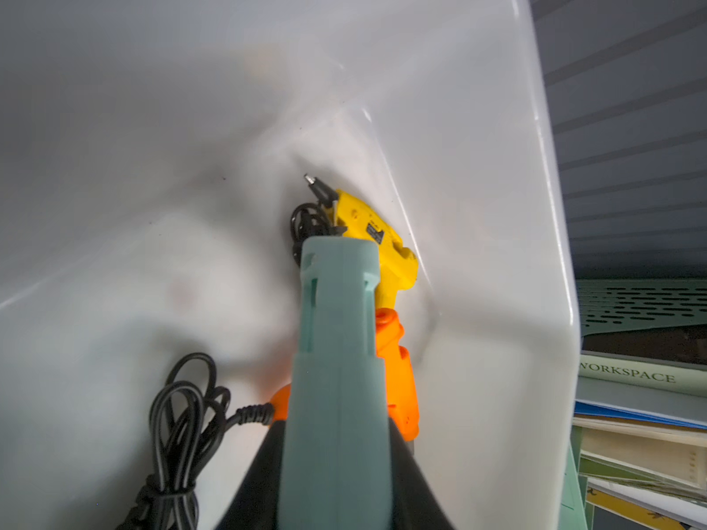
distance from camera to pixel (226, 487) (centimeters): 16
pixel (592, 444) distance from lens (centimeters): 49
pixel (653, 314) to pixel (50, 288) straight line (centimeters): 65
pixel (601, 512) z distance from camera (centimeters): 65
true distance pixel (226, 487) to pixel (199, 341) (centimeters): 8
